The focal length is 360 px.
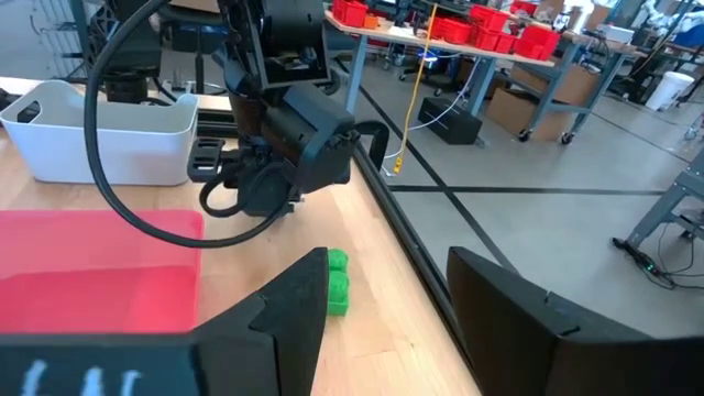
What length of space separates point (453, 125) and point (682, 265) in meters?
1.703

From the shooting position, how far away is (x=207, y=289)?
34.7 centimetres

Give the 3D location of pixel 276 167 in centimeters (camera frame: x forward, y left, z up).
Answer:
(33.6, 7.2, 3.0)

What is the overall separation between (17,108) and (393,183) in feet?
6.434

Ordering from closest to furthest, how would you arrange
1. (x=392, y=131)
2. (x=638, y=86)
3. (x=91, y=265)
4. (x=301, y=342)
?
(x=301, y=342), (x=91, y=265), (x=392, y=131), (x=638, y=86)

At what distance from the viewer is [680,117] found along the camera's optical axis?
205.18 inches

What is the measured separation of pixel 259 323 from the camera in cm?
6.1

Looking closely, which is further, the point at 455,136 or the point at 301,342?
the point at 455,136

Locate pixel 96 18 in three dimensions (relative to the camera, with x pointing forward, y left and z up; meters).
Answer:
(0.483, 0.352, 0.249)

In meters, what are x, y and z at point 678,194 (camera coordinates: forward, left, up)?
(1.955, -1.798, 0.031)

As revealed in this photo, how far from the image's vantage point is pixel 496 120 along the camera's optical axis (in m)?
3.585

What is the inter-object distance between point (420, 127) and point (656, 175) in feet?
7.526

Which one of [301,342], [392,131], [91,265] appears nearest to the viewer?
[301,342]

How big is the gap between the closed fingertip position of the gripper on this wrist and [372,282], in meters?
0.298

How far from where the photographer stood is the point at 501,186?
250.7cm

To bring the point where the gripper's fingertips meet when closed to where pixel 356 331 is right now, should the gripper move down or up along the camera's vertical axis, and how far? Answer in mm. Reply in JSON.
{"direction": "down", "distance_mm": 108}

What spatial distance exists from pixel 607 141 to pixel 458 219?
9.694ft

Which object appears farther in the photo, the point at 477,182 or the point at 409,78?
the point at 409,78

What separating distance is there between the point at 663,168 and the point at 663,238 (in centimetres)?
170.8

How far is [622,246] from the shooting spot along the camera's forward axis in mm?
2134

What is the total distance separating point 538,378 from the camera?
6.2 cm

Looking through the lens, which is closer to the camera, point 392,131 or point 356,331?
point 356,331

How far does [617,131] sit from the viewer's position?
428.8cm

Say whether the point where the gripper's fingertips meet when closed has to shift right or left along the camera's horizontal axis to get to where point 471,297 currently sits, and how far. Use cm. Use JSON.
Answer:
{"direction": "right", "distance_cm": 1.9}

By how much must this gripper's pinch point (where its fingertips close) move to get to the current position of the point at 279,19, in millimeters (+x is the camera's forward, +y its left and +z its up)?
(151, 64, 151)

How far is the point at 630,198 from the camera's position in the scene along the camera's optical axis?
108.90 inches

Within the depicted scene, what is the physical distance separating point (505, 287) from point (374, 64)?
191.53 inches
